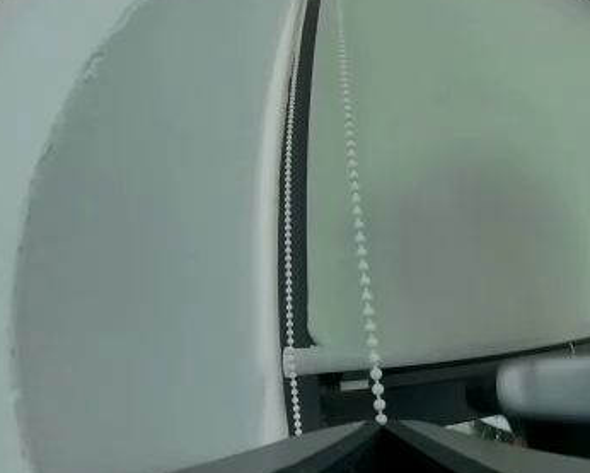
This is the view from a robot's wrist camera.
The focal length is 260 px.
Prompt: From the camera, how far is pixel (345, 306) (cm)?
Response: That's 19.7 cm.

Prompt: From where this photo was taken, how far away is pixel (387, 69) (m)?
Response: Close to 0.283 m.

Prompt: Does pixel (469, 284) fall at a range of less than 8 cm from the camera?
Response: no

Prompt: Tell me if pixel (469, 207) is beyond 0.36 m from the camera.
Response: no

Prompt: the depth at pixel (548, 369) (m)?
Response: It's roughly 0.063 m from the lens.

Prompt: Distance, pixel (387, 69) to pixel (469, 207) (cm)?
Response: Straight line: 19.7 cm.

